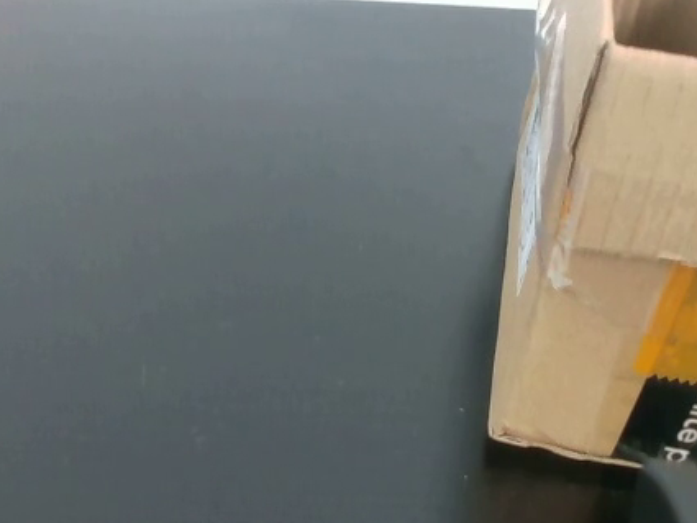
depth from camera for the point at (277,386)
32.9 centimeters
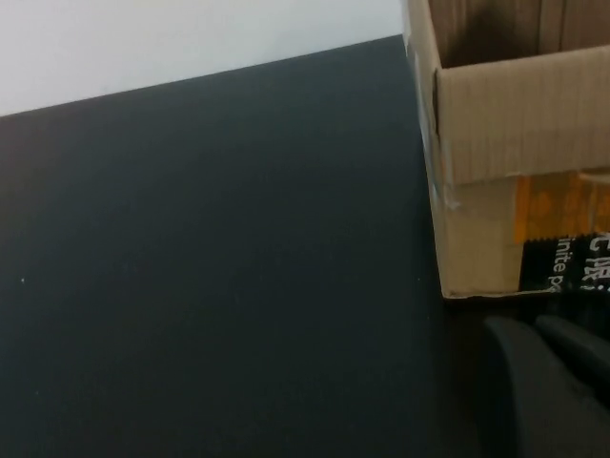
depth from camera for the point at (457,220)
26.8 centimeters
